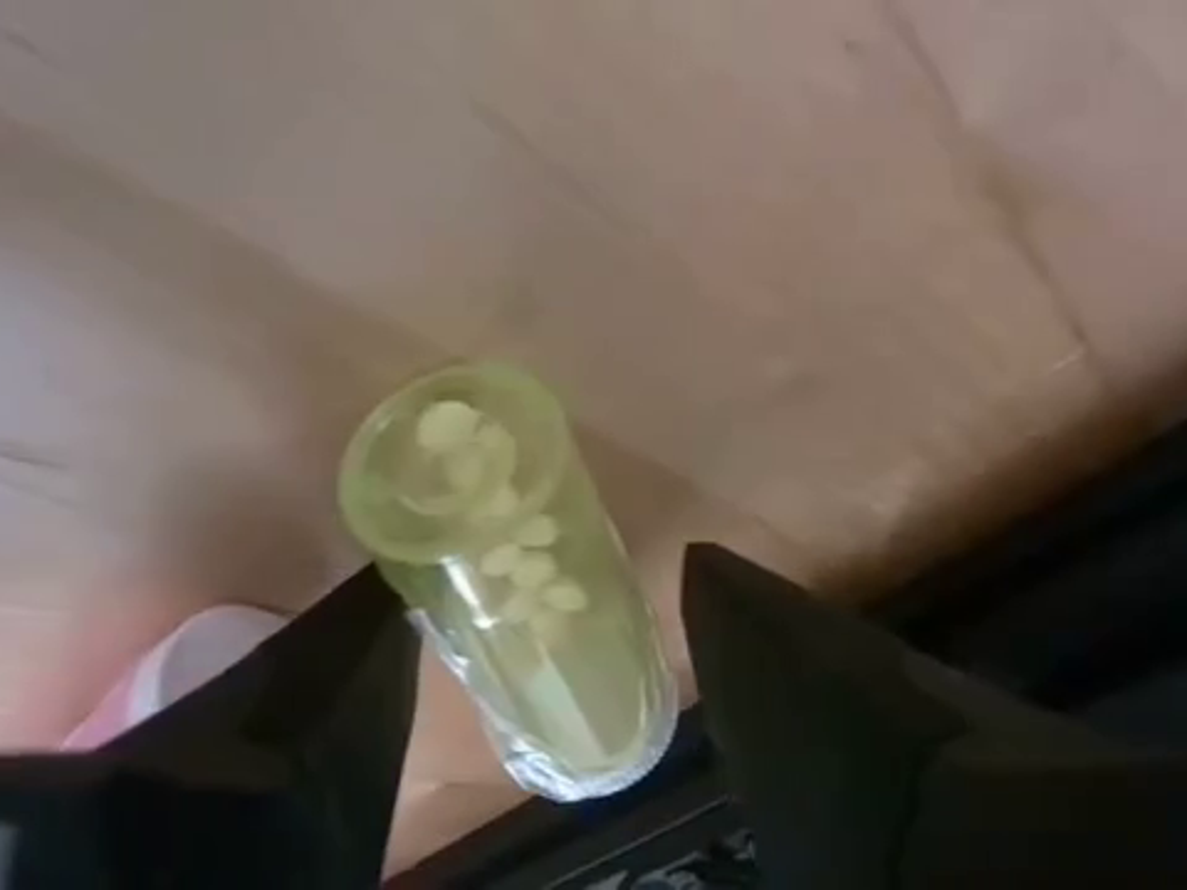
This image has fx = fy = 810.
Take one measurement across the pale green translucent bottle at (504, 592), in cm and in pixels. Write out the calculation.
Real size ≈ 2.6 cm
Opposite edges: (430, 642), (612, 523)
Apparent size = √((612 - 430)² + (642 - 523)²) = 217 px
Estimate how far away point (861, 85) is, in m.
0.071
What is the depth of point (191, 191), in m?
0.065
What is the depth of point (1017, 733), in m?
0.060
